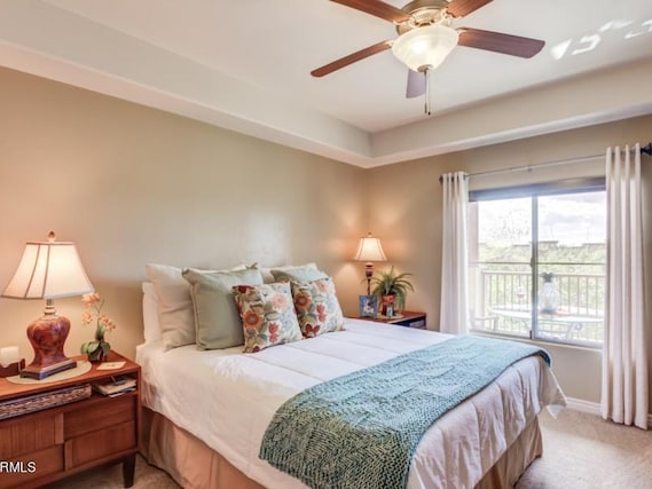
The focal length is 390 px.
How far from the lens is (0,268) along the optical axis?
6.87 ft

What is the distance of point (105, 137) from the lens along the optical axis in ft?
8.22

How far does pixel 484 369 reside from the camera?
191 centimetres

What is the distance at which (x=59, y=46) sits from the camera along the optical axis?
203cm

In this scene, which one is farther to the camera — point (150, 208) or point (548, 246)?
point (548, 246)

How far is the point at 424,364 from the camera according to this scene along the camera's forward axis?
199cm

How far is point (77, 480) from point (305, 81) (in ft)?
9.82

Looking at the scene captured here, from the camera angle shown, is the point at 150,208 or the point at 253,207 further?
the point at 253,207

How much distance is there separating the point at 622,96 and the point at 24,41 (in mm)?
3715

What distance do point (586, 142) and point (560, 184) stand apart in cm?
37

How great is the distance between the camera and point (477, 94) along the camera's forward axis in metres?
3.18

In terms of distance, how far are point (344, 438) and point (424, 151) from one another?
10.5 ft

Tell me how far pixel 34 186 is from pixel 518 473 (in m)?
3.21

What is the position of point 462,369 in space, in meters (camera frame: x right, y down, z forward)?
(0.67, 0.61, 1.90)

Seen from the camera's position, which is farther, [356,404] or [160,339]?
[160,339]

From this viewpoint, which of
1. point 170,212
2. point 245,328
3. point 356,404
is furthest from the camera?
point 170,212

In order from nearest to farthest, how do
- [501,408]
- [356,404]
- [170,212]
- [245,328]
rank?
[356,404]
[501,408]
[245,328]
[170,212]

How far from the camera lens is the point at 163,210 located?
110 inches

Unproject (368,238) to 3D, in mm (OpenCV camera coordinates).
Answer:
(461, -63, 4219)

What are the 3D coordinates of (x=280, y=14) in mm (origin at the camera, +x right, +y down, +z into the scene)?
(-252, -1262, 2109)

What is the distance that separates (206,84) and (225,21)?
608 millimetres

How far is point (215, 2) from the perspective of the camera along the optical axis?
2014 millimetres

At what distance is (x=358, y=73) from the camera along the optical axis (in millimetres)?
2823
